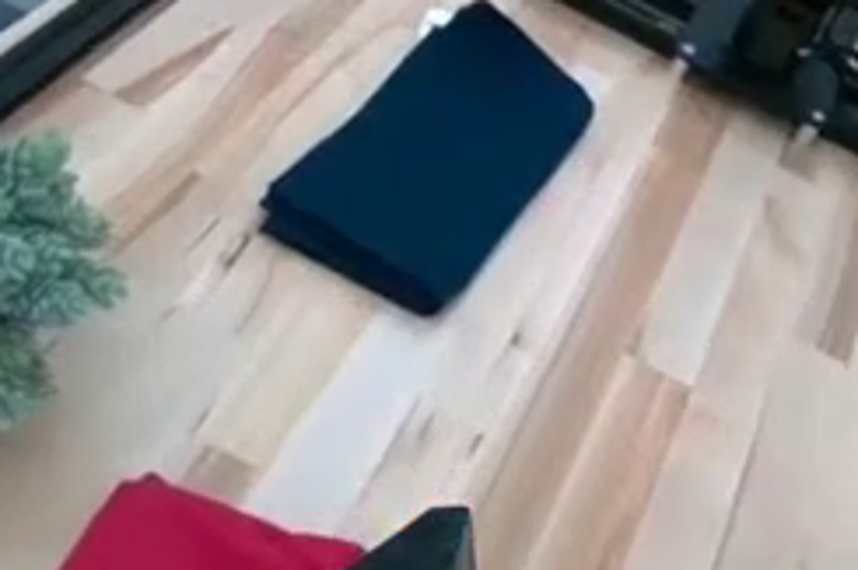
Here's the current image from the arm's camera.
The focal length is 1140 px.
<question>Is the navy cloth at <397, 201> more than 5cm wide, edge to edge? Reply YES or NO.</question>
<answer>YES</answer>
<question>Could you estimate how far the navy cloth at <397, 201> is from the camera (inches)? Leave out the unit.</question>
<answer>25.8</answer>
